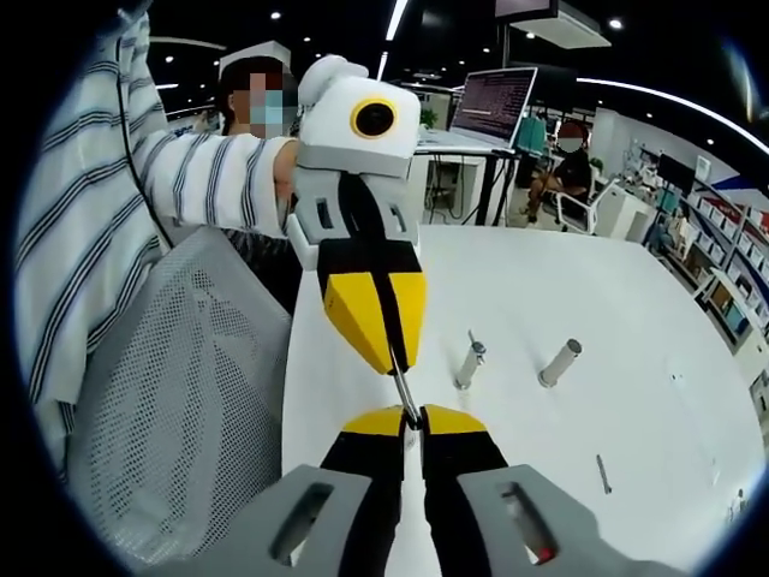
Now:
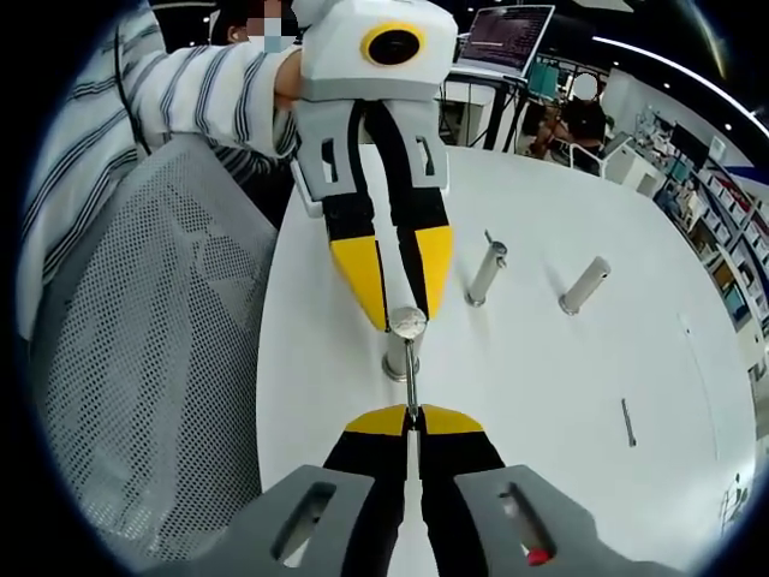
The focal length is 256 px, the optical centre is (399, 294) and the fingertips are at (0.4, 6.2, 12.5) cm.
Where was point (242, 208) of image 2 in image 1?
[260, 296]
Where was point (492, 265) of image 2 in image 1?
[473, 359]
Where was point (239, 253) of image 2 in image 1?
[259, 335]
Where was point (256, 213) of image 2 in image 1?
[273, 302]
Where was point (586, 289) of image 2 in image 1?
[562, 365]
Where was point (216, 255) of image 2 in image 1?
[241, 338]
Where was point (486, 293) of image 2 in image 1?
[470, 379]
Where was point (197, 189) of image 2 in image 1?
[220, 278]
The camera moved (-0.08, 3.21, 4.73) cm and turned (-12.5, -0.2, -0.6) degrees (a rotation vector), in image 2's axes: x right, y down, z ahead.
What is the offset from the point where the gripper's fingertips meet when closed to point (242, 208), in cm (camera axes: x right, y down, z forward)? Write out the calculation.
In image 1: (260, 296)
Lens distortion: too large to triangulate
Estimated depth ≈ 22.0 cm
Right of the camera ≈ -16.6 cm
Down from the camera ≈ -9.0 cm
Offset = (right, down, depth) - fingertips = (-16.6, -9.0, 22.0) - (0.4, 6.2, 12.5) = (-17.0, -15.2, 9.5) cm
If I closed now, would that point be between the fingertips? no
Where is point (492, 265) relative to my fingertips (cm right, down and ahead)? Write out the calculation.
In image 1: (473, 359)
Lens distortion: too large to triangulate
Estimated depth ≈ 17.6 cm
Right of the camera ≈ 6.7 cm
Down from the camera ≈ -2.1 cm
Offset = (right, down, depth) - fingertips = (6.7, -2.1, 17.6) - (0.4, 6.2, 12.5) = (6.3, -8.3, 5.1) cm
If I closed now, would that point be between the fingertips? no
